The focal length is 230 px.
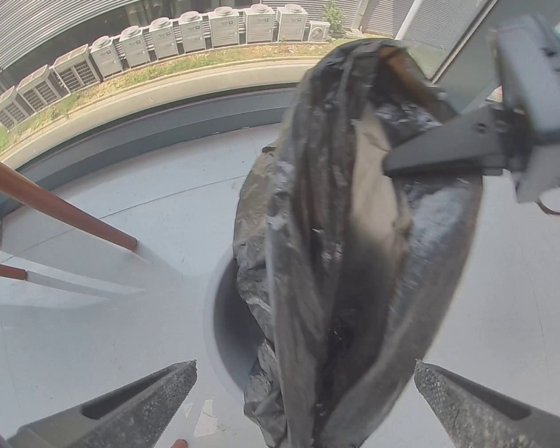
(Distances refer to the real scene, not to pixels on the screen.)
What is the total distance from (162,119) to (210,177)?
0.197m

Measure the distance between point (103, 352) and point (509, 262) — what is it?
112.6 cm

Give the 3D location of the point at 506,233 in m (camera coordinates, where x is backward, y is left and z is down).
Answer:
(-0.560, -0.750, 0.008)

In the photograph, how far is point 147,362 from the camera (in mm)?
366

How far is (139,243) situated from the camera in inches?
17.74

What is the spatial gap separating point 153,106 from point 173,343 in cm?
55.5

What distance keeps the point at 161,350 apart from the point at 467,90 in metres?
1.044

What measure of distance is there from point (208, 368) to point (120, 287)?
9.64 inches

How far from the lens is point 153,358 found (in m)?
0.371

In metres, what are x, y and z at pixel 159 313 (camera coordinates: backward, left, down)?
(-0.404, 0.239, 0.169)

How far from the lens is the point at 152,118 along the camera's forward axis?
517 mm

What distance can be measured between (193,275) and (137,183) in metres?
0.267

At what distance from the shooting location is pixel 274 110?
1.840 ft

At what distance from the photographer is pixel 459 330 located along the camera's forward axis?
0.435 m

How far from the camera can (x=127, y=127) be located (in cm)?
50.2

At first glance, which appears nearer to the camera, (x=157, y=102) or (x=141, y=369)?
(x=141, y=369)

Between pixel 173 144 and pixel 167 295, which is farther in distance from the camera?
pixel 173 144

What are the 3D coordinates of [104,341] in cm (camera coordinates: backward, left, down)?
(-36.9, 36.7, 22.7)

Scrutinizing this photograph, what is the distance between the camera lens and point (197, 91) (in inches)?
22.05

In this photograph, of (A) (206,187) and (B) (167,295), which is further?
(A) (206,187)

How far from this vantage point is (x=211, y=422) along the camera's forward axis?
0.334m
